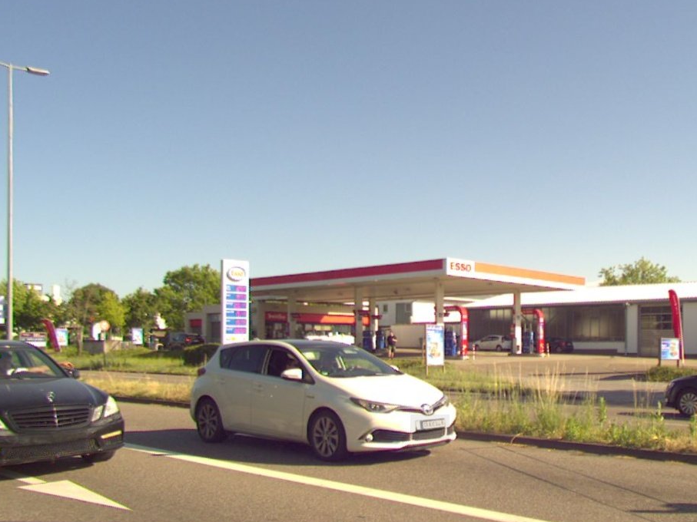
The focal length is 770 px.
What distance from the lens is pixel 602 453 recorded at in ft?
30.3

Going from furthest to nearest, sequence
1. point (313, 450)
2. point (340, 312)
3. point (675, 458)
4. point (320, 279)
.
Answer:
point (340, 312)
point (320, 279)
point (313, 450)
point (675, 458)

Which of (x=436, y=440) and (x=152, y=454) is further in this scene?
(x=152, y=454)

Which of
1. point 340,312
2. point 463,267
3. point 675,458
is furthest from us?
point 340,312

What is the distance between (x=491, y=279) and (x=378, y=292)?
40.5ft

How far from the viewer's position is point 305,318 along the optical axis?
75.2m

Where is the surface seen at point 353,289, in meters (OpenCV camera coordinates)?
(0.48, 2.01, 55.23)

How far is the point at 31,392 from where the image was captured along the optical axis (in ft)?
30.9

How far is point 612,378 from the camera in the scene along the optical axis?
3363cm

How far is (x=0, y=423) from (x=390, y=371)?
467 cm

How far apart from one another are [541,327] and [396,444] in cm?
4788

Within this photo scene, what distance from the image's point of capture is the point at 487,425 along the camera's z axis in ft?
36.4

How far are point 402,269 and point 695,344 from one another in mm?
25426

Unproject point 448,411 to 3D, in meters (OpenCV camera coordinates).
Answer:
(1.24, 1.82, 9.39)

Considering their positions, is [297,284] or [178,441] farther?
[297,284]

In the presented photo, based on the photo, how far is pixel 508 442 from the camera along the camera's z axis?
10315 mm

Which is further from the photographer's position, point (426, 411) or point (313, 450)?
point (313, 450)

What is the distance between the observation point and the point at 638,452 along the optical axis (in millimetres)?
8868

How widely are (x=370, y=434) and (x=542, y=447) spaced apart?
8.65 ft

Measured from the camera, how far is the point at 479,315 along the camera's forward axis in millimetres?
72794

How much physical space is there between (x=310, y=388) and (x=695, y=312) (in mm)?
54563

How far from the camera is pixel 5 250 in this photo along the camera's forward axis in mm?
26709

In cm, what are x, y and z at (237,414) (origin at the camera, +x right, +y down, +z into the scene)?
(-146, 201, 1043)
